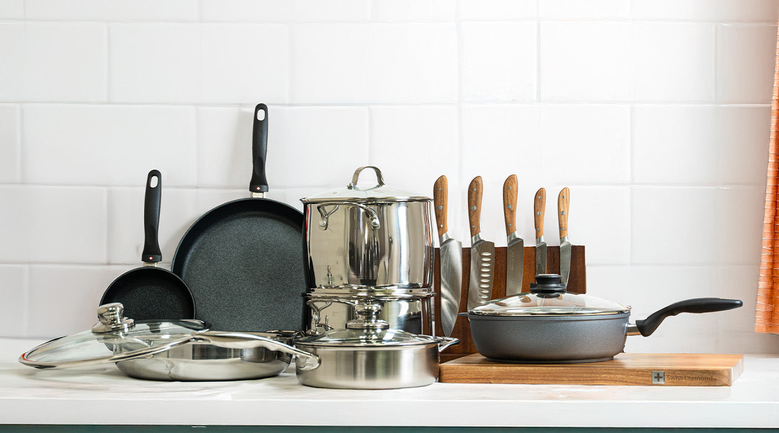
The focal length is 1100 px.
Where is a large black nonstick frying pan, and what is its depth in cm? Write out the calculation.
Pixel: (246, 256)
Endpoints: (241, 329), (260, 103)
Apparent size = √((260 − 241)² + (329 − 103)²) = 227 px
Physical size ≈ 45.2 cm
Depth = focal length × physical size / apparent size = 1100 × 45.2 / 227 = 219.0 cm
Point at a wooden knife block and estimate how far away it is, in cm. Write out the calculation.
Pixel: (500, 288)
Endpoints: (434, 325), (582, 249)
Apparent size = √((582 − 434)² + (325 − 249)²) = 166 px
Physical size ≈ 32.1 cm
Depth = focal length × physical size / apparent size = 1100 × 32.1 / 166 = 212.7 cm
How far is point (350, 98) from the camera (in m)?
2.260
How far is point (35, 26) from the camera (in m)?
2.283
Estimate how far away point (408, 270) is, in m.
1.905
